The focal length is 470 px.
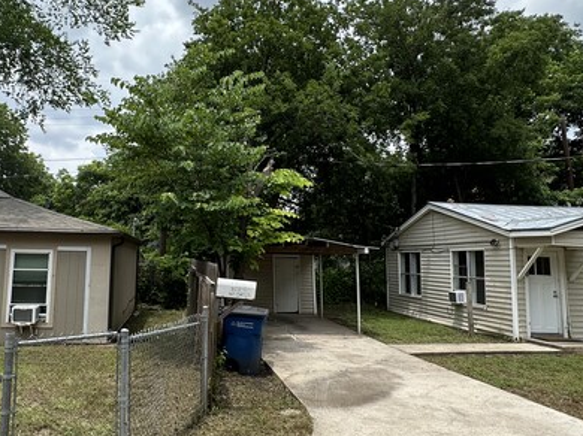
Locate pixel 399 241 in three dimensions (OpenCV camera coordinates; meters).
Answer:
(3.72, 0.80, 18.13)

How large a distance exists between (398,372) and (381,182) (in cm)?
1455

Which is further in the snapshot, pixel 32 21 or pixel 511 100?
pixel 511 100

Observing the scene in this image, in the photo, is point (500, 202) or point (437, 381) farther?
point (500, 202)

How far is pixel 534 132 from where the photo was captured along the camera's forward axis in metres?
24.0

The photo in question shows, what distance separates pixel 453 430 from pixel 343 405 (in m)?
1.32

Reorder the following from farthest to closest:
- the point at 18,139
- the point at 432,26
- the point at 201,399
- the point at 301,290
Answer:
the point at 18,139
the point at 432,26
the point at 301,290
the point at 201,399

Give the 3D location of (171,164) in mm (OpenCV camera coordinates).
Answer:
(-2469, -1073, 9206)

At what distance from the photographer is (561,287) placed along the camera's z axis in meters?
12.9

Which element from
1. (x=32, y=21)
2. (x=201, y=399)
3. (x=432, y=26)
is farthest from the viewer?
(x=432, y=26)

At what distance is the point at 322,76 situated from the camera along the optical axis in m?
20.8

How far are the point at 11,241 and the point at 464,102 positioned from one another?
19499mm

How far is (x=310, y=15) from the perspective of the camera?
2100cm

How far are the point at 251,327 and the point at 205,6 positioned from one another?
57.4ft

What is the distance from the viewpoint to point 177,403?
17.0ft

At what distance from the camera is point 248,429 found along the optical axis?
520 cm

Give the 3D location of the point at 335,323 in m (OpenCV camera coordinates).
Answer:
(1.18, 3.19, 15.03)

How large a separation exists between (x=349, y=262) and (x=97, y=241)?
1825 cm

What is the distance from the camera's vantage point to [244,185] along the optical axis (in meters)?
9.87

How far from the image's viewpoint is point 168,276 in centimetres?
1874

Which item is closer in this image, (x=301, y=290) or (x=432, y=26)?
(x=301, y=290)

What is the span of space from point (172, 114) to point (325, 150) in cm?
1216

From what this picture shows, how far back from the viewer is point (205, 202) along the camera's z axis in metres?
9.11
